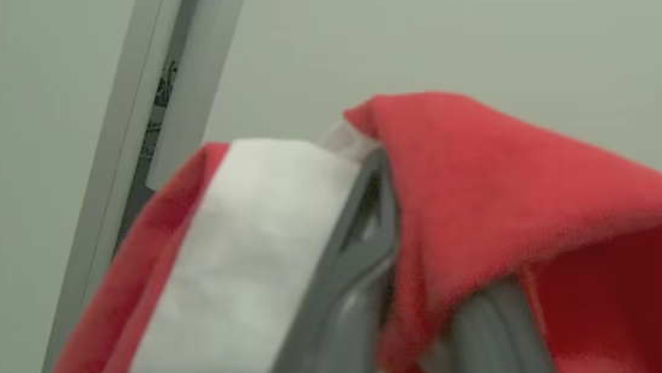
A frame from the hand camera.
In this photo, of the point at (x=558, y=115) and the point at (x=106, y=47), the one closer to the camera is the point at (x=106, y=47).
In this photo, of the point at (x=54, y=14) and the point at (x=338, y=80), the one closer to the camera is the point at (x=54, y=14).
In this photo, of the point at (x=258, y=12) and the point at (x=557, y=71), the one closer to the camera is the point at (x=258, y=12).
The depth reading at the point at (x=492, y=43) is 578 mm.
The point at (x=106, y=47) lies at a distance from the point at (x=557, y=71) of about 441 mm.
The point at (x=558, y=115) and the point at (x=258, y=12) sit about 344 mm from each other.
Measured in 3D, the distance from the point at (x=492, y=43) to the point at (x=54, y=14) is 388 mm.
